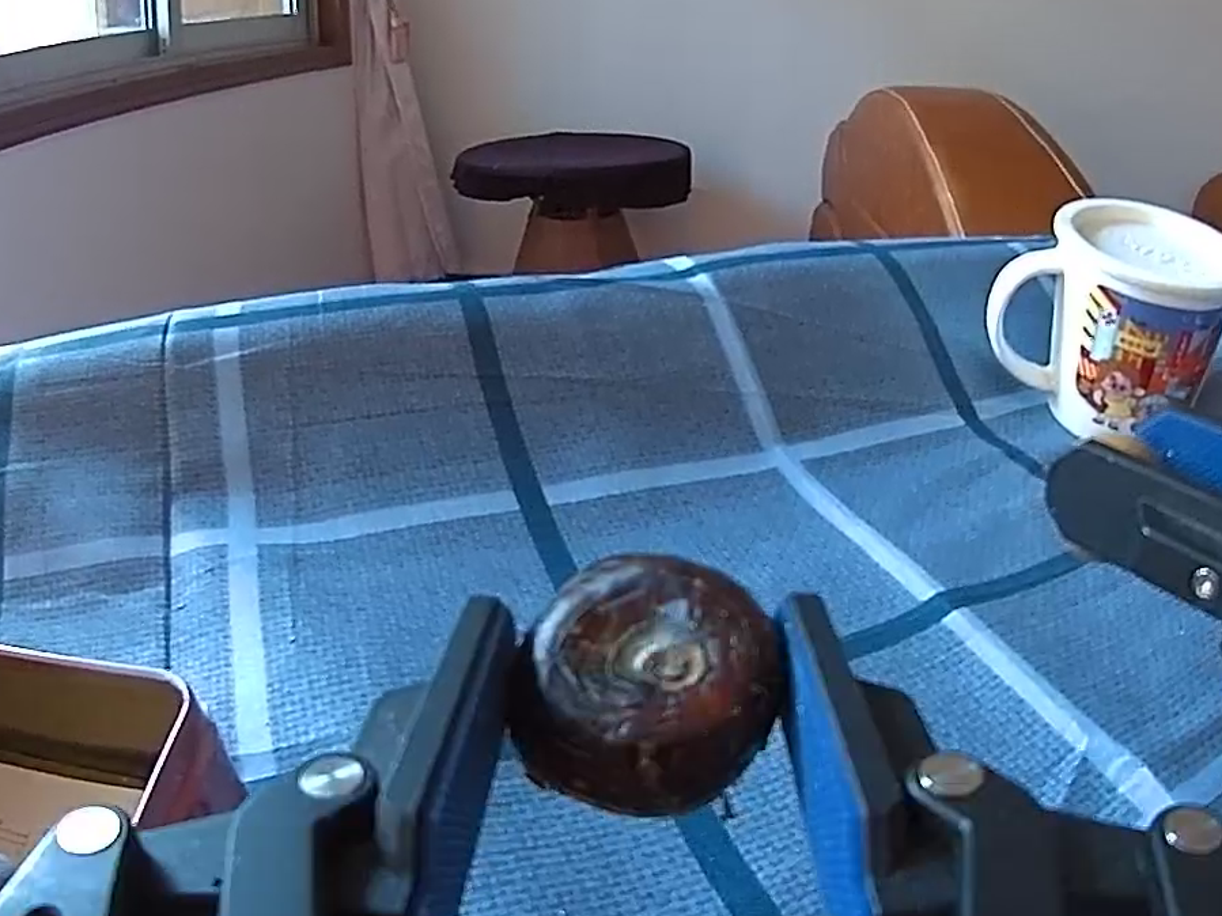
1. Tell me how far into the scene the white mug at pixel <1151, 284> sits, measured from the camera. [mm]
About 294 millimeters.
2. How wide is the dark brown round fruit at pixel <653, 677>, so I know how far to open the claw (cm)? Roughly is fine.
Around 3 centimeters across.
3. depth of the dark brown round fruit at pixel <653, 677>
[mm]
Depth: 104 millimeters.
